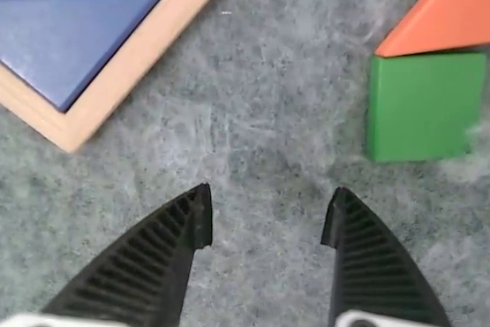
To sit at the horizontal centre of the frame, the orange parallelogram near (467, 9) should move left.
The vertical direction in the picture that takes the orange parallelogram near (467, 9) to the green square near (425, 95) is down.
